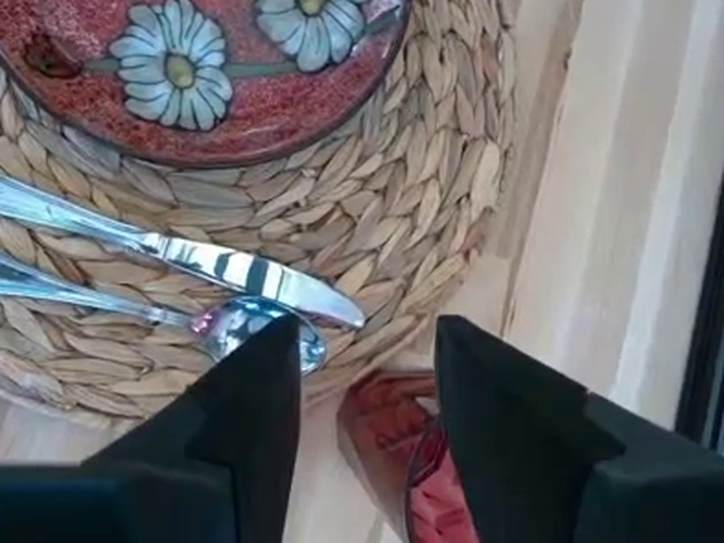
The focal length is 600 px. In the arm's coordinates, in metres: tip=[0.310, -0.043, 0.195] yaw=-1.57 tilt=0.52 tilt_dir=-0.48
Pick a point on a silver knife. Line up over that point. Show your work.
Silver knife: pixel (135, 238)
Going straight down, the gripper lands at: (235, 322)
Offset right in the image ≈ -0.049 m
Offset up in the image ≈ 0.040 m
Image right, in the arm's axes = (cos(yaw), sin(yaw)) = (cos(-1.57), sin(-1.57)) = (0.001, -1.000)
Image up, in the arm's axes = (-sin(yaw), cos(yaw)) = (1.000, 0.001)
Move = offset right * image right + offset up * image up = -0.049 * (0.001, -1.000) + 0.040 * (1.000, 0.001) = (0.040, 0.049) m
Target = tip + move = (0.310, -0.043) + (0.040, 0.049) = (0.350, 0.006) m
Length of the move = sqrt(0.040^2 + 0.049^2) = 0.063 m
Lined up to begin with (within 0.02 m)? 0.063 >= 0.02, so no
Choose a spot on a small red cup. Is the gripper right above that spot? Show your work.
Small red cup: pixel (395, 446)
Going straight down, the gripper lands at: (235, 322)
Offset right in the image ≈ 0.053 m
Offset up in the image ≈ -0.046 m
Image right, in the arm's axes = (cos(yaw), sin(yaw)) = (cos(-1.57), sin(-1.57)) = (0.001, -1.000)
Image up, in the arm's axes = (-sin(yaw), cos(yaw)) = (1.000, 0.001)
Move = offset right * image right + offset up * image up = 0.053 * (0.001, -1.000) + (-0.046) * (1.000, 0.001) = (-0.046, -0.053) m
Target = tip + move = (0.310, -0.043) + (-0.046, -0.053) = (0.264, -0.096) m
Length of the move = sqrt((-0.046)^2 + (-0.053)^2) = 0.070 m
Lined up (within 0.02 m)? 0.070 >= 0.02, so no
